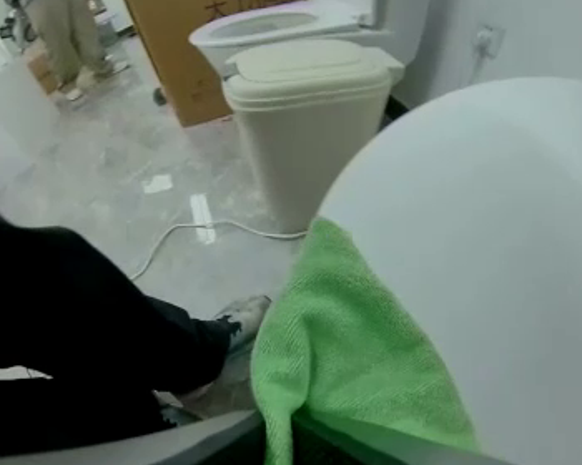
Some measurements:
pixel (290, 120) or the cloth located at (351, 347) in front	the cloth located at (351, 347)
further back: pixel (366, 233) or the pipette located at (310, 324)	not in this picture
